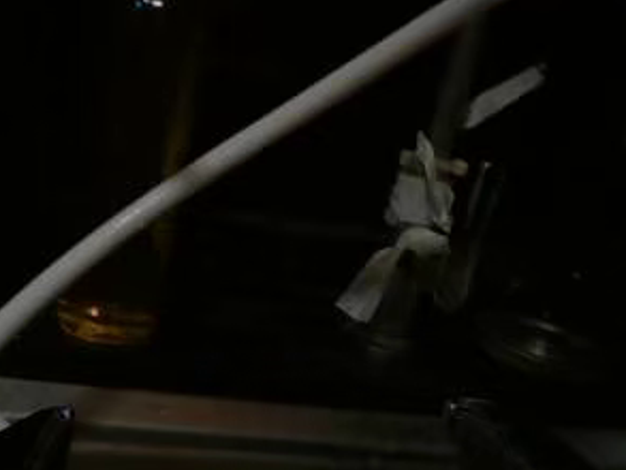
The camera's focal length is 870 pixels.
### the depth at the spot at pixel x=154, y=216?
Around 34.1 cm.

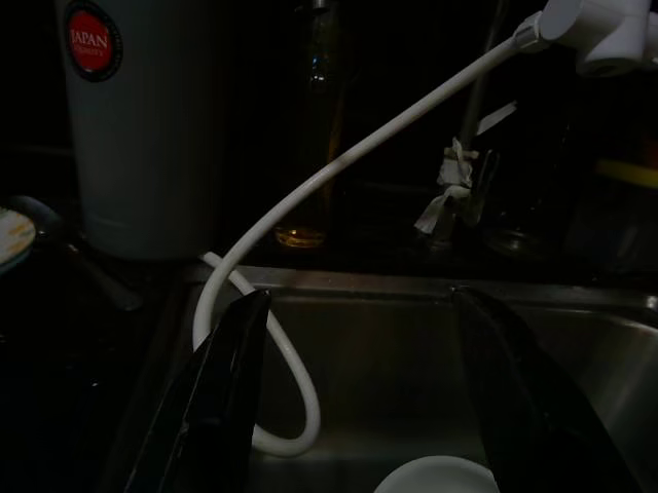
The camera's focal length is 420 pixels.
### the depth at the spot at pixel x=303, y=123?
Around 36.6 cm.

